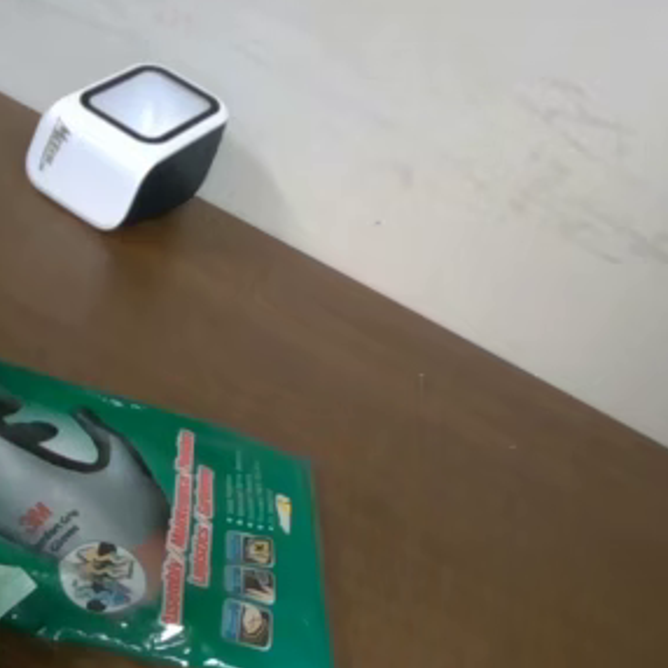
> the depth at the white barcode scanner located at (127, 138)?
Depth: 20 inches.
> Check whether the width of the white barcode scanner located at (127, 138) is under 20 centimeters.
yes
